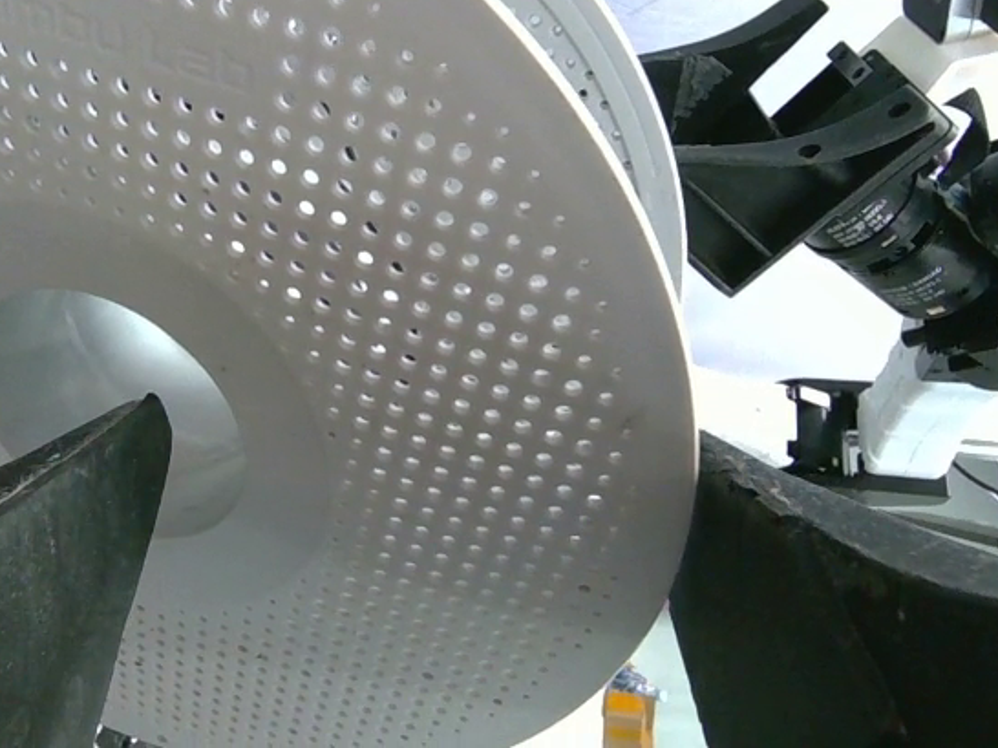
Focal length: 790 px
If the jaws kept going straight ahead, would they pass within 2 inches of the white perforated plastic spool located at 167,94? Return a boolean.
Answer:
False
From where this photo was taken, how far away is the white perforated plastic spool located at 167,94?
Answer:
Roughly 3.9 inches
